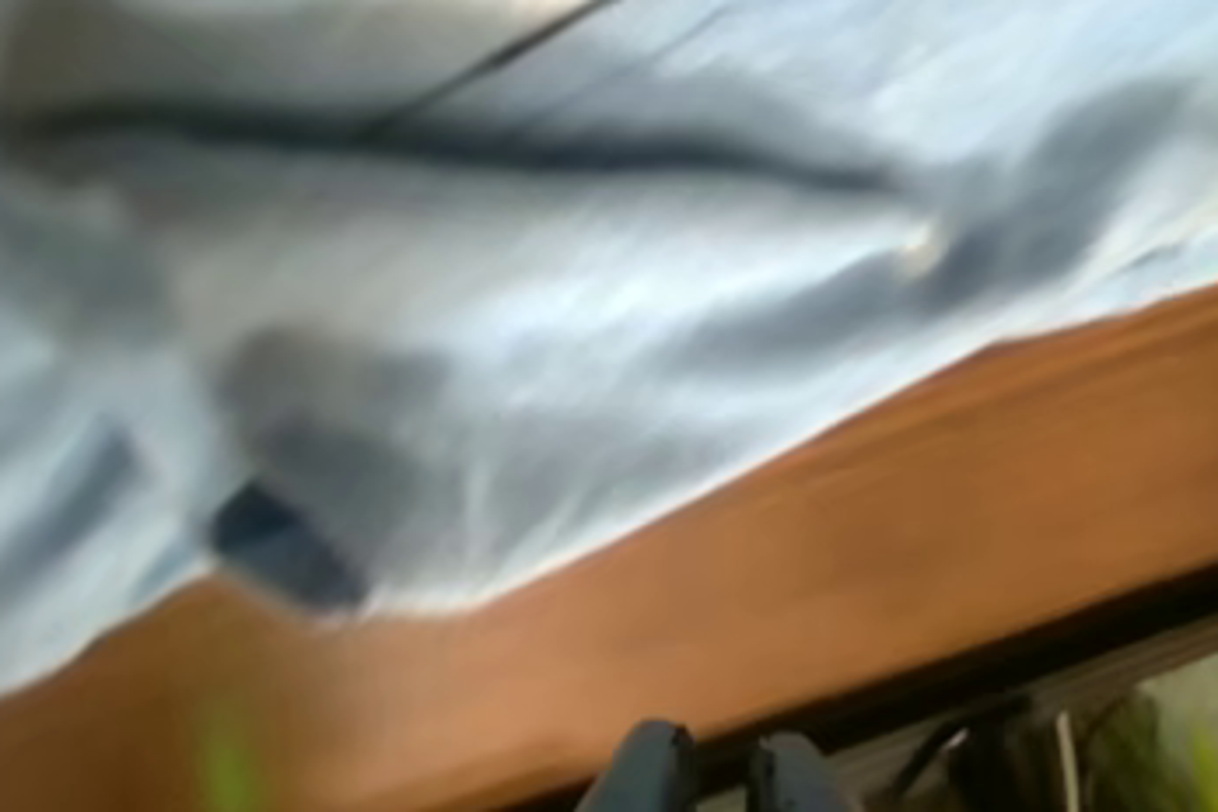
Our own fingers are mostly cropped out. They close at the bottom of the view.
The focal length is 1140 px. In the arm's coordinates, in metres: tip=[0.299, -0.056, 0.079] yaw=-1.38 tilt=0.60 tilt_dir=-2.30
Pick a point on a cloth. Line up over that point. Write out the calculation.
Cloth: at (488, 110)
Going straight down, the gripper lands at: (475, 165)
Gap right in the picture ≈ 0.004 m
Gap up in the picture ≈ 0.000 m
Picture right, in the arm's axes = (cos(yaw), sin(yaw)) = (cos(-1.38), sin(-1.38)) = (0.190, -0.982)
Picture up, in the arm's axes = (-sin(yaw), cos(yaw)) = (0.982, 0.190)
Move = gap right × picture right + gap up × picture up = 0.004 × (0.190, -0.982) + 0.000 × (0.982, 0.190) = (0.001, -0.004) m
Target = tip + move = (0.299, -0.056) + (0.001, -0.004) = (0.300, -0.060) m
Distance to move = √(0.001² + (-0.004)²) = 0.004 m
Lined up already (within 0.02 m)? 0.004 < 0.02, so yes
